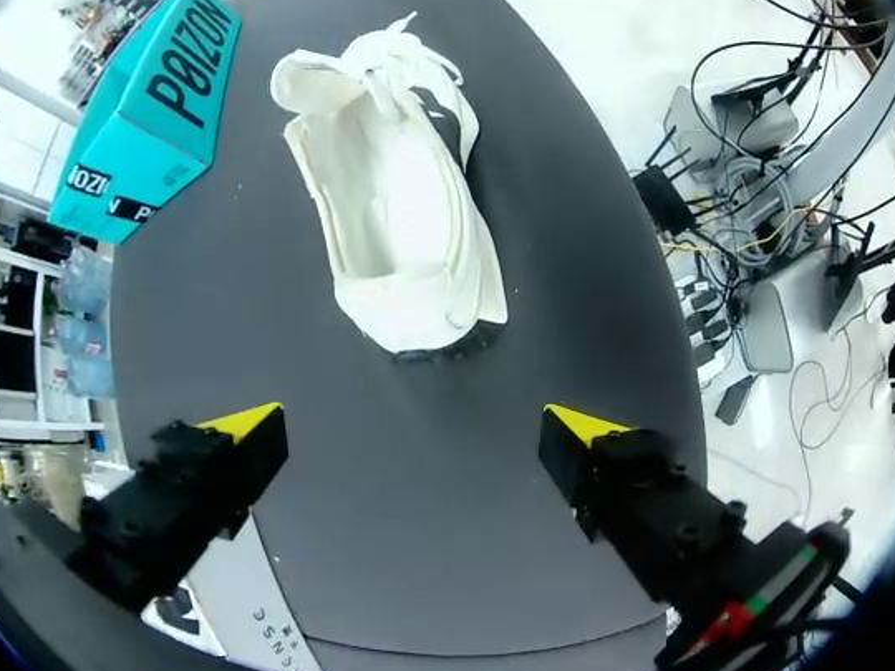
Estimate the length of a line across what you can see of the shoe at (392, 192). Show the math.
Actual span ≈ 8.0 cm
Endpoints: (318, 216), (462, 170)
Apparent span = √((462 - 318)² + (216 - 170)²) = 151 px
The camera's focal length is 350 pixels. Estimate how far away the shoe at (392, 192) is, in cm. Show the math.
Distance from the camera = focal length × actual span / apparent span = 350 × 8.0 / 151 = 18.5 cm
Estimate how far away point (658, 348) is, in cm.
19.1
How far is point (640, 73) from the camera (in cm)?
94.8
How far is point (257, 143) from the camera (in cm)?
35.3
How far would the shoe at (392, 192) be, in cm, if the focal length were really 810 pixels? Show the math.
Distance from the camera = focal length × actual span / apparent span = 810 × 8.0 / 151 = 42.9 cm
